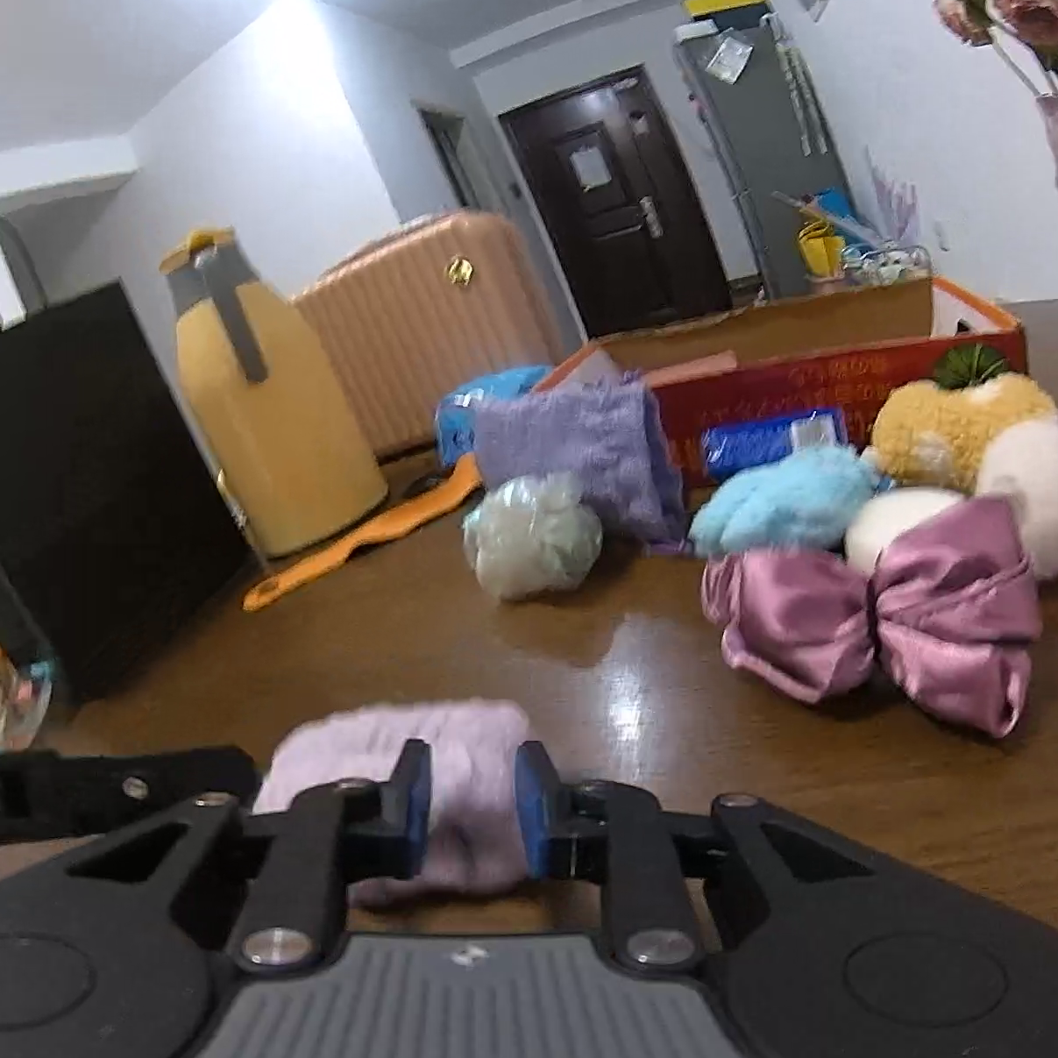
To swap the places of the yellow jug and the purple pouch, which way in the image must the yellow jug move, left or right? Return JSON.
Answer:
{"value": "right"}
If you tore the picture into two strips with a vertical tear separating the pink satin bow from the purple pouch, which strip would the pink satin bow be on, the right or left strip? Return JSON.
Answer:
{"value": "right"}
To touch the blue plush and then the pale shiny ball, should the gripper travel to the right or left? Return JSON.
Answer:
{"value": "left"}
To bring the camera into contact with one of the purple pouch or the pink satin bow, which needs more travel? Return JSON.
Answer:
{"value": "the purple pouch"}
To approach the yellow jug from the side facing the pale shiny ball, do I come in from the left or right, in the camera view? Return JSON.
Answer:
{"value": "right"}
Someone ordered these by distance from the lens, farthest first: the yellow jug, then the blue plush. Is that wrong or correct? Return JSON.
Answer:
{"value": "correct"}
